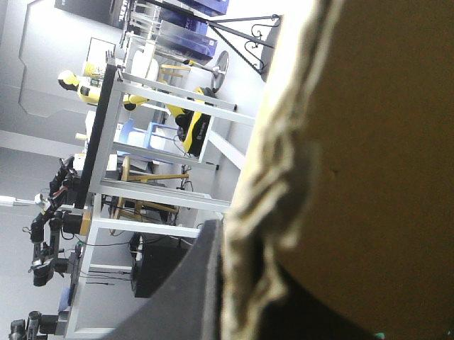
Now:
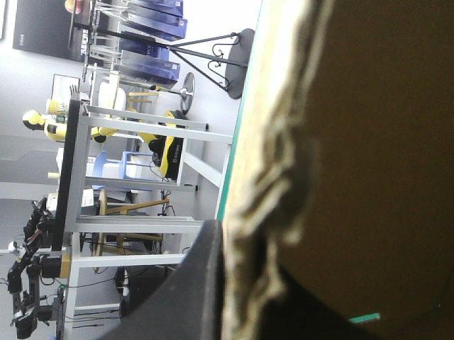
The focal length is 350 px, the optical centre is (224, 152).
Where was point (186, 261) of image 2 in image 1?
on the gripper
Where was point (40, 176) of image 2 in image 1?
[69, 135]
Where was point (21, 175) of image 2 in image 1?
[51, 132]
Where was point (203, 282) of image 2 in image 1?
on the gripper
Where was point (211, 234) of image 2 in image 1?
on the gripper
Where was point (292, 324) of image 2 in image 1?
on the gripper
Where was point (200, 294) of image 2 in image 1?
on the gripper
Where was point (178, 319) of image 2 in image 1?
on the gripper
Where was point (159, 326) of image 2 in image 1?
on the gripper
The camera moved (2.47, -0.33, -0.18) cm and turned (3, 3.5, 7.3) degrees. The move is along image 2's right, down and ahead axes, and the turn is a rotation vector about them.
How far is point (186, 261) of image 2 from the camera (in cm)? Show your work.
Match in image 1: it moves with the camera, so can't triangulate
Estimated depth ~ 8.9 cm
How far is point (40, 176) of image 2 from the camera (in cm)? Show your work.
Match in image 1: (69, 135)
Lens distortion: small
Without the rotation = (69, 135) rotated by (-3, -3.5, -7.3) degrees = (43, 175)
Parallax in x = 43 - 40 = 3 px, too small to triangulate
Estimated depth ~ 457.4 cm
